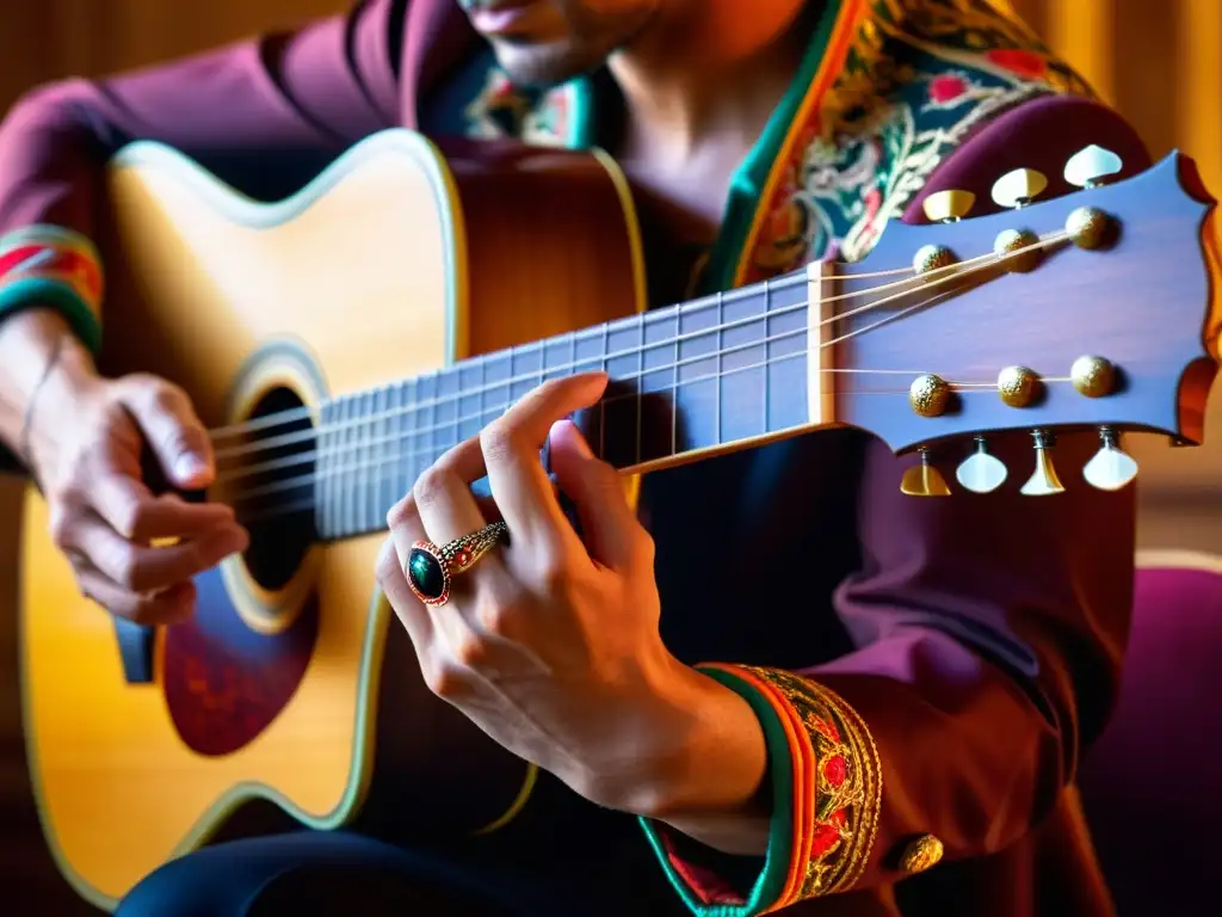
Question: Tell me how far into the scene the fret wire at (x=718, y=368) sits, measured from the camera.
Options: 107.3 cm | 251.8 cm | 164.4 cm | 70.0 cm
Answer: 70.0 cm

